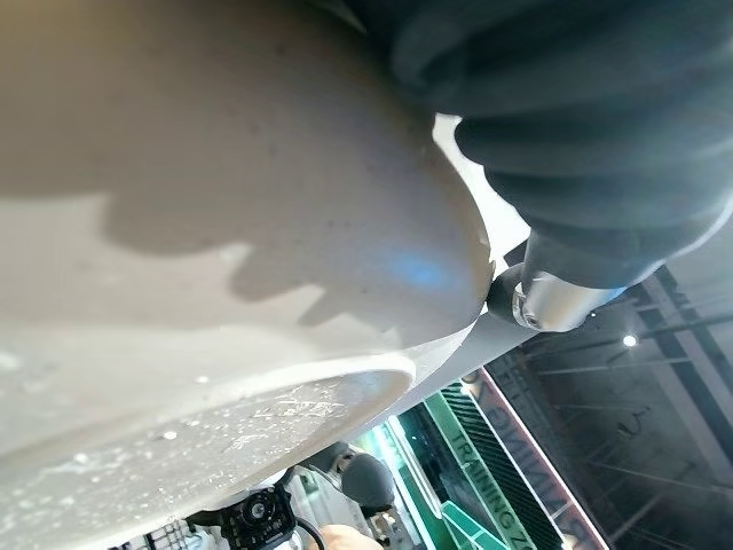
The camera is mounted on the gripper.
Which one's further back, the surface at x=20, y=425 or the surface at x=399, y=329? the surface at x=399, y=329
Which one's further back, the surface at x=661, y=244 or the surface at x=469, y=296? the surface at x=469, y=296
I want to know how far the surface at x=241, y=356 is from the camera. about 6.3 centimetres
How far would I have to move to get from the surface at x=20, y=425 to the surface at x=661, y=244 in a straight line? about 10.7 centimetres
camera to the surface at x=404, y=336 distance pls about 8.2 centimetres
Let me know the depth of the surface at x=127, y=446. about 6.4 centimetres
